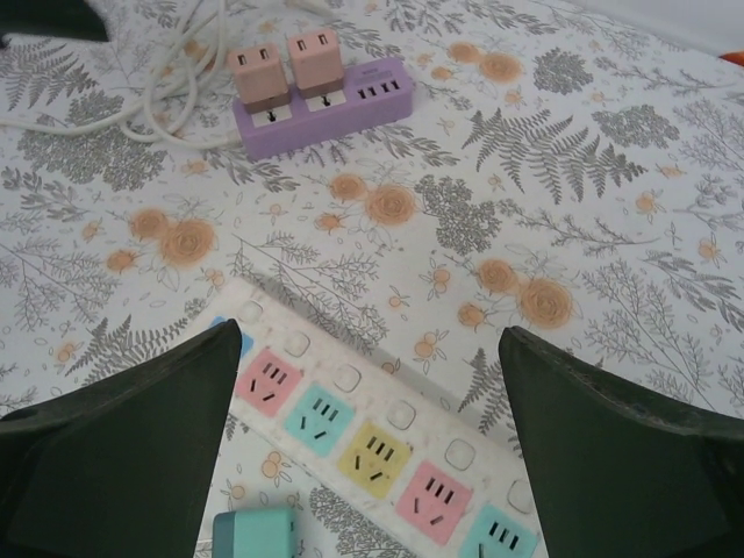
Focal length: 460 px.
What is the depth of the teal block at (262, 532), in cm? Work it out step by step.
Real size ≈ 4.7 cm
Endpoints: (213, 532), (294, 532)
Size in the image = 294 - 213 = 81 px
Depth = focal length × real size / size in the image = 460 × 4.7 / 81 = 26.7 cm
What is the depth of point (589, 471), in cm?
8.8
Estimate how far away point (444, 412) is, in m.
0.287
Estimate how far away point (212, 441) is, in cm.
12.6
